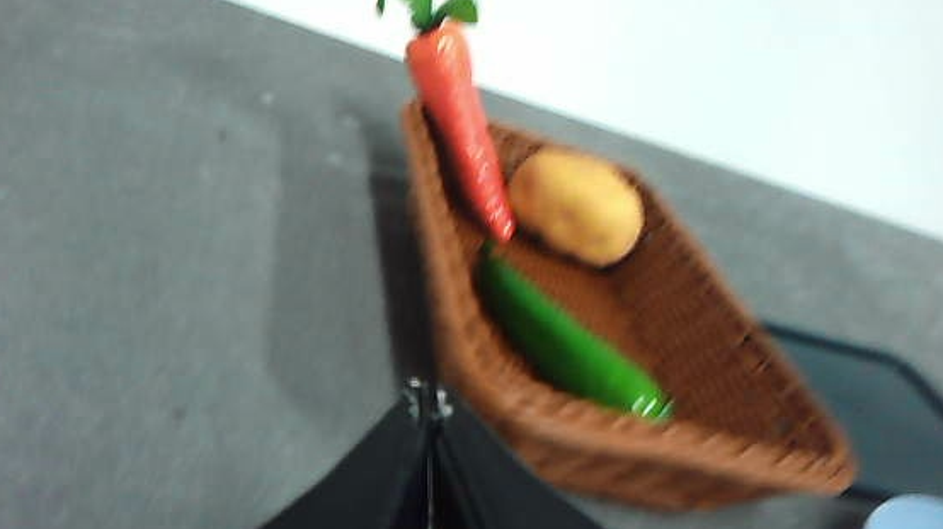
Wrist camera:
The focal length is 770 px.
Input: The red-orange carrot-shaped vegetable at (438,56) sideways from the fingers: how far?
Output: right by 0.5 cm
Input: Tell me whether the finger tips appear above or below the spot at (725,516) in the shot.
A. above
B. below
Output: A
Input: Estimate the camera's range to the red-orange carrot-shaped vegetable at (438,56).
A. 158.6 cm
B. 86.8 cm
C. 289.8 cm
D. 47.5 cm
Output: D
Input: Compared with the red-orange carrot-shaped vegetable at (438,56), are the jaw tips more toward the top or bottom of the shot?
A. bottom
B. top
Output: A
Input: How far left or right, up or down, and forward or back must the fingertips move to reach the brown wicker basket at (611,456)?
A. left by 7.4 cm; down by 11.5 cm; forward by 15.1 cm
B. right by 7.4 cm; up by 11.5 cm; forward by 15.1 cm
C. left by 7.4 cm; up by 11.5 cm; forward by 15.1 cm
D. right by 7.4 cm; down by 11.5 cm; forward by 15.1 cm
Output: D
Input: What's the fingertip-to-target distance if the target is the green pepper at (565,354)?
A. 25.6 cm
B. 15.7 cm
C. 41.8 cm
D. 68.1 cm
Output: A
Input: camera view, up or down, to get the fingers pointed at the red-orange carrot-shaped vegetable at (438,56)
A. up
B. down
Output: A
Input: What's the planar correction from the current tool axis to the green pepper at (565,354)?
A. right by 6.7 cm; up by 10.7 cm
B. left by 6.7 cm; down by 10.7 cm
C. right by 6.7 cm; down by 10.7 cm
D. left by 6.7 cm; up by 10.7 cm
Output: C
